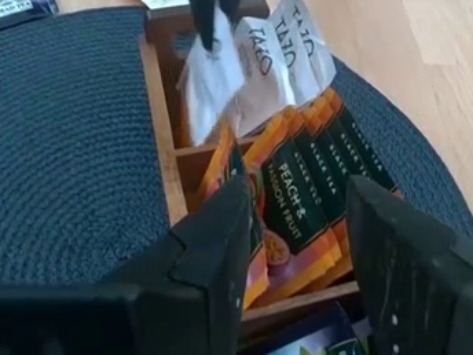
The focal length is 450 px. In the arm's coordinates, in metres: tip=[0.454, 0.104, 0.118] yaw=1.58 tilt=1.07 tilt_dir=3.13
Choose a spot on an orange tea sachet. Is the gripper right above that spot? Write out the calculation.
Orange tea sachet: at (303, 251)
Going straight down, the gripper lands at: (276, 315)
Gap right in the picture ≈ 0.010 m
Gap up in the picture ≈ 0.022 m
Picture right, in the arm's axes = (cos(yaw), sin(yaw)) = (cos(1.58), sin(1.58)) = (-0.009, 1.000)
Picture up, in the arm's axes = (-sin(yaw), cos(yaw)) = (-1.000, -0.009)
Move = gap right × picture right + gap up × picture up = 0.010 × (-0.009, 1.000) + 0.022 × (-1.000, -0.009) = (-0.022, 0.010) m
Target = tip + move = (0.454, 0.104) + (-0.022, 0.010) = (0.432, 0.114) m
Length of the move = √((-0.022)² + 0.010²) = 0.024 m
Lined up (within 0.02 m)? 0.024 ≥ 0.02, so no
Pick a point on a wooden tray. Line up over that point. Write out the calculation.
Wooden tray: at (168, 21)
Going straight down, the gripper lands at: (276, 315)
Gap right in the picture ≈ -0.058 m
Gap up in the picture ≈ 0.148 m
Picture right, in the arm's axes = (cos(yaw), sin(yaw)) = (cos(1.58), sin(1.58)) = (-0.009, 1.000)
Picture up, in the arm's axes = (-sin(yaw), cos(yaw)) = (-1.000, -0.009)
Move = gap right × picture right + gap up × picture up = -0.058 × (-0.009, 1.000) + 0.148 × (-1.000, -0.009) = (-0.147, -0.059) m
Target = tip + move = (0.454, 0.104) + (-0.147, -0.059) = (0.307, 0.045) m
Length of the move = √((-0.147)² + (-0.059)²) = 0.158 m
Lined up to begin with (within 0.02 m)? 0.158 ≥ 0.02, so no
